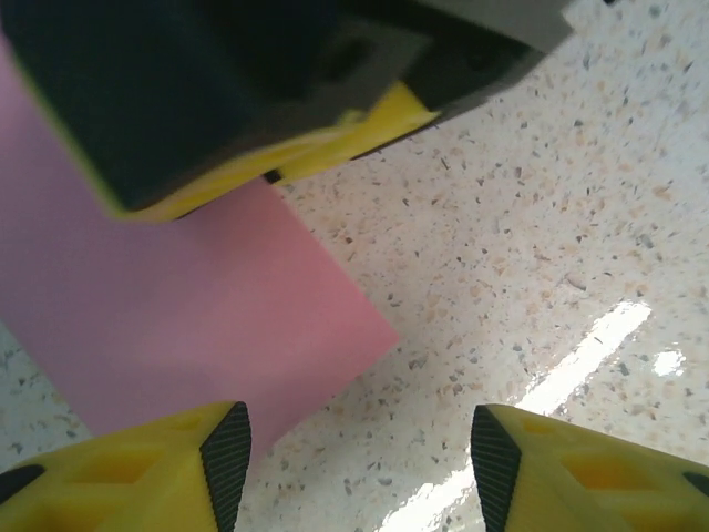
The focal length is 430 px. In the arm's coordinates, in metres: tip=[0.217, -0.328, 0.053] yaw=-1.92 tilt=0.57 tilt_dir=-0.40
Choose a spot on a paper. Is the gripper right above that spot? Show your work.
Paper: pixel (199, 320)
Spot straight below the gripper: (356, 388)
Offset right in the picture ≈ -0.050 m
Offset up in the picture ≈ 0.021 m
Picture right, in the arm's axes = (cos(yaw), sin(yaw)) = (cos(-1.92), sin(-1.92)) = (-0.342, -0.940)
Picture up, in the arm's axes = (-sin(yaw), cos(yaw)) = (0.940, -0.342)
Move = offset right × picture right + offset up × picture up = -0.050 × (-0.342, -0.940) + 0.021 × (0.940, -0.342) = (0.037, 0.040) m
Goal = tip + move = (0.217, -0.328) + (0.037, 0.040) = (0.254, -0.288) m
Length of the move = √(0.037² + 0.040²) = 0.054 m
Lined up (within 0.02 m)? 0.054 ≥ 0.02, so no
